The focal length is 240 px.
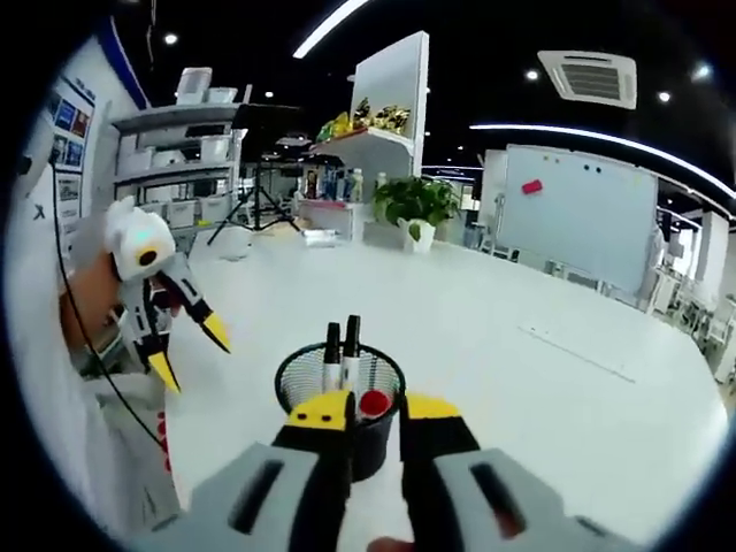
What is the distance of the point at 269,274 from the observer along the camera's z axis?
599 millimetres

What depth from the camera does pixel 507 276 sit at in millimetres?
748

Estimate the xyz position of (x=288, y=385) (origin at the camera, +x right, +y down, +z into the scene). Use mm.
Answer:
(-64, 76, 147)

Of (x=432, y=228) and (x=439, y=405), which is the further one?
(x=432, y=228)

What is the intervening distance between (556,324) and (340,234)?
967mm

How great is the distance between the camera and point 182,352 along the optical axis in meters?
0.255

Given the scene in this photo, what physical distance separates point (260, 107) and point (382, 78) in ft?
3.004

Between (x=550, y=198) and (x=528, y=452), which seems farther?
(x=550, y=198)

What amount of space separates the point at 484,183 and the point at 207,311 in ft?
17.954

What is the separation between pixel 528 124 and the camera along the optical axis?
288.7 centimetres

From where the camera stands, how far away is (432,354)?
33.6cm

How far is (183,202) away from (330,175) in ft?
4.645

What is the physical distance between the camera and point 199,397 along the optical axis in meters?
0.195

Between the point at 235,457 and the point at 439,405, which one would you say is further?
the point at 235,457

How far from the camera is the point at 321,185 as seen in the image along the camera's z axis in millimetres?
1372

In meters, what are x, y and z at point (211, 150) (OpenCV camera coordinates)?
(-1.463, -1.092, 1.498)

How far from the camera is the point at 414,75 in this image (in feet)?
3.272

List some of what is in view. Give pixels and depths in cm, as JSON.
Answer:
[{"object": "plant", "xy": [416, 201], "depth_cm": 85.3}, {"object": "holder", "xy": [301, 380], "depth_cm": 16.5}]
